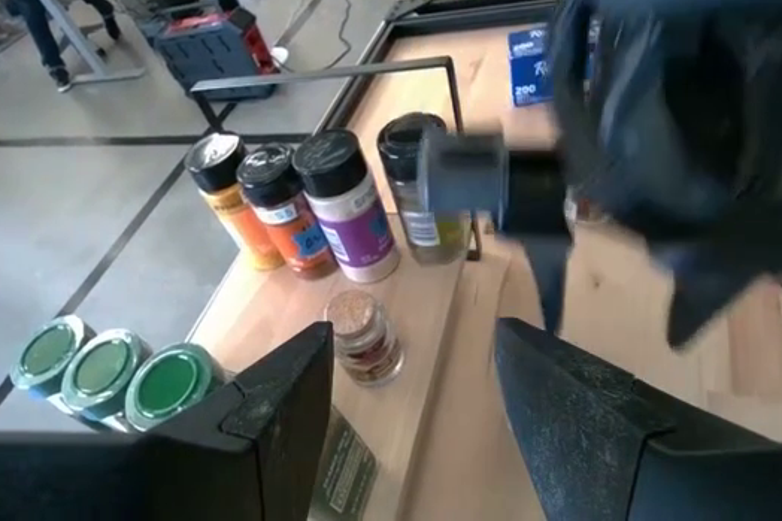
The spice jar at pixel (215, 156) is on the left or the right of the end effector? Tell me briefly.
I'd say left.

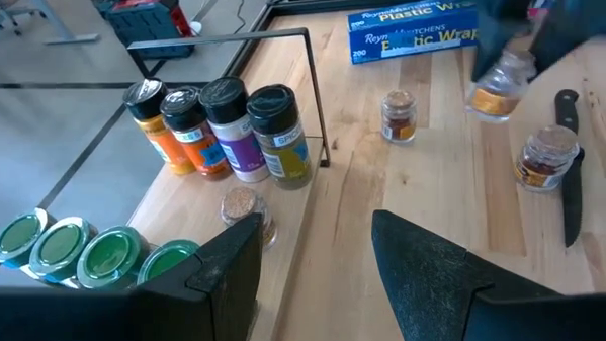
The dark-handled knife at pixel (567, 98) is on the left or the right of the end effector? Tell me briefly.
I'd say right.

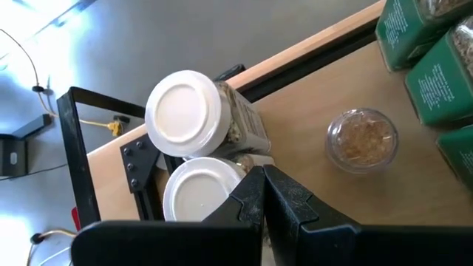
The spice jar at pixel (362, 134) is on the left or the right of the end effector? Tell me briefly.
I'd say right.

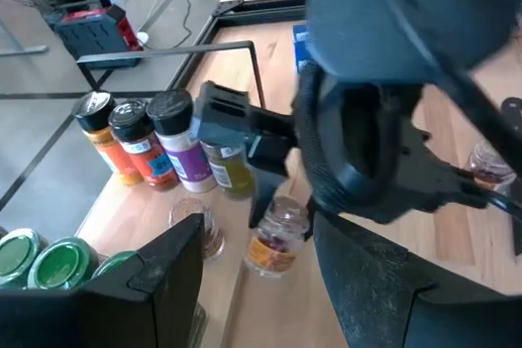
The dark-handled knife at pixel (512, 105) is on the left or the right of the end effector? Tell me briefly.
I'd say right.

